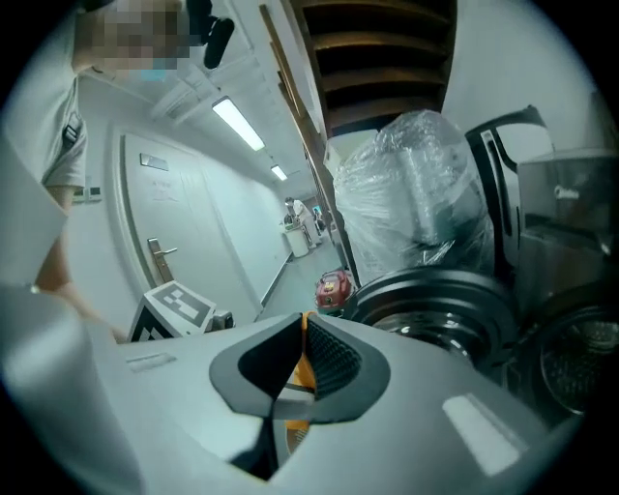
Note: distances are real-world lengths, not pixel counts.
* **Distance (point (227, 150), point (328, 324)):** 311 cm
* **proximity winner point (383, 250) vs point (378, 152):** Point (378, 152)
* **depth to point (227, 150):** 219 cm
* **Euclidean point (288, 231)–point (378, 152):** 333 cm
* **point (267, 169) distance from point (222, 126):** 212 cm
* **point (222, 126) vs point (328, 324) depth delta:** 154 cm
